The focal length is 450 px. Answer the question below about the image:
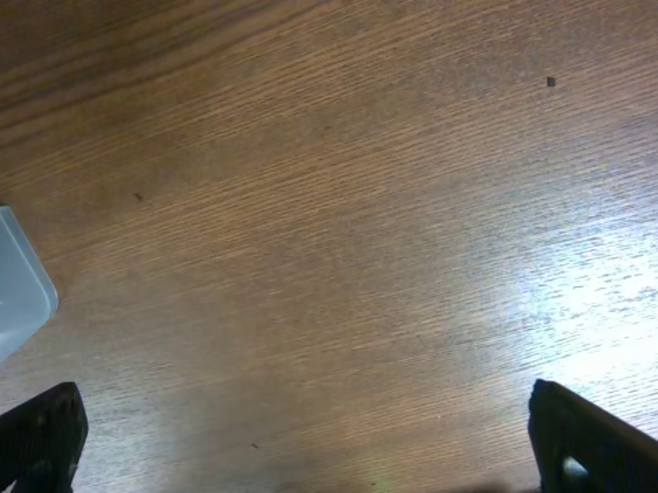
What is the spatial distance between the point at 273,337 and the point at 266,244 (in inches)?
2.31

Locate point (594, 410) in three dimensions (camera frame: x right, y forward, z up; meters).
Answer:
(0.047, 0.081, -0.029)

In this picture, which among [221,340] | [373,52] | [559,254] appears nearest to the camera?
[373,52]

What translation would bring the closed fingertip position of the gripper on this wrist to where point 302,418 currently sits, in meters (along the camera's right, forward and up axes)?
(-0.010, 0.189, -0.075)

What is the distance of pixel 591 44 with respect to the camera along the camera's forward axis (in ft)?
0.722

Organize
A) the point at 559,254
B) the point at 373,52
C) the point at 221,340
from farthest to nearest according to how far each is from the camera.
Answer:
the point at 221,340 > the point at 559,254 > the point at 373,52

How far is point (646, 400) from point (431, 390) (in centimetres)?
12.4

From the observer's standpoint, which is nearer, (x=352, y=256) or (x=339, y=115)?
(x=339, y=115)

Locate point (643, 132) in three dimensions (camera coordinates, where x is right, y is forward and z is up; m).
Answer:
(0.156, 0.231, 0.057)

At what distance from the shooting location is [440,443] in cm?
28.5

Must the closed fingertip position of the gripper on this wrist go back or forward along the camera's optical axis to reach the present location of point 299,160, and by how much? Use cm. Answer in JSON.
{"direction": "forward", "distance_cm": 14.4}

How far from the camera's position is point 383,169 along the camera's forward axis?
239 millimetres

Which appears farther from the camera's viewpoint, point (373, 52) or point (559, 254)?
point (559, 254)

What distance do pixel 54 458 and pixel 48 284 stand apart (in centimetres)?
22.0

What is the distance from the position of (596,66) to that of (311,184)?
0.150 meters

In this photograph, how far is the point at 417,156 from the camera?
0.237 meters

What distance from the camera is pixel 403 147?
0.773ft

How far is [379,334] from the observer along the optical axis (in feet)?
0.871

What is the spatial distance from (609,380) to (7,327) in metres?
0.366

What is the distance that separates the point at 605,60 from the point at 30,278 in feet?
1.106

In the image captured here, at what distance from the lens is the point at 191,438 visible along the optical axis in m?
0.291

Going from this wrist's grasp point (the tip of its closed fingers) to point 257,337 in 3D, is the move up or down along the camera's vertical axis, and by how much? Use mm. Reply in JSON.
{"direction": "down", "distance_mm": 21}

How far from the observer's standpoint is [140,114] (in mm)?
234

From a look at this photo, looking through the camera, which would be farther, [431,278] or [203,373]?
[203,373]

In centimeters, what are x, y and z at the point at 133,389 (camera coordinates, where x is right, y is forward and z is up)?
(-12.8, 28.2, -9.4)

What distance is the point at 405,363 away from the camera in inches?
10.64

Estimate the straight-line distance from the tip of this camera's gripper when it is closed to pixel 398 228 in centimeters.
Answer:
16.5
